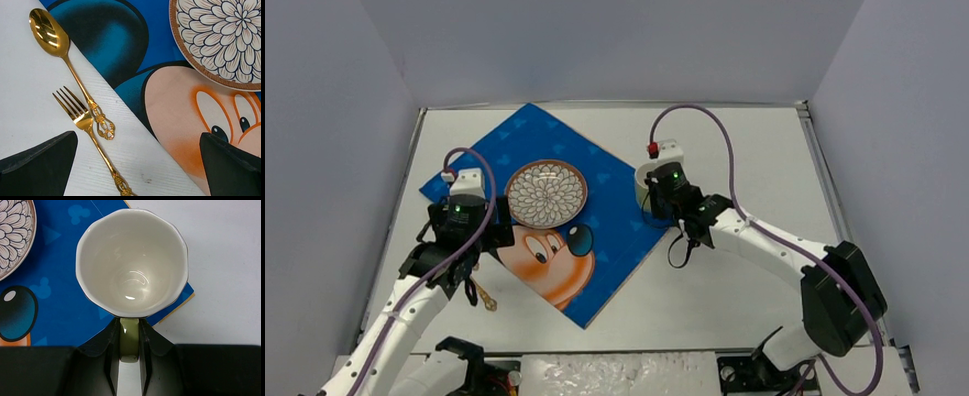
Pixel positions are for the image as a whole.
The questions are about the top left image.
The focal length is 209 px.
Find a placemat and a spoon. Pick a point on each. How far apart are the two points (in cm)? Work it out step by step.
Placemat: at (137, 29), depth ≈ 29.4 cm
Spoon: at (63, 50), depth ≈ 29.2 cm
Gap across the image ≈ 10.9 cm
Depth gap = 29.4 - 29.2 = 0.2 cm
Total distance = √(gap across the image² + depth gap²) = √(10.9² + 0.2²) = 10.9 cm
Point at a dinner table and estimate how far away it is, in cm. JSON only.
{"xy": [15, 104], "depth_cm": 30.1}
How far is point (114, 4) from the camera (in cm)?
29.6
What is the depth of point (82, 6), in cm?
29.8
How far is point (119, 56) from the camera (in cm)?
29.4
